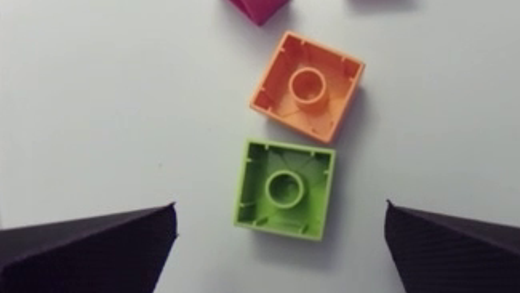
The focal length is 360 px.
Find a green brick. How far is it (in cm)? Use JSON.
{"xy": [288, 170], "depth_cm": 13.1}
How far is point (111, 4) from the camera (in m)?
0.176
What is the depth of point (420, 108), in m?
0.140
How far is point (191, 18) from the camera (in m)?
0.165
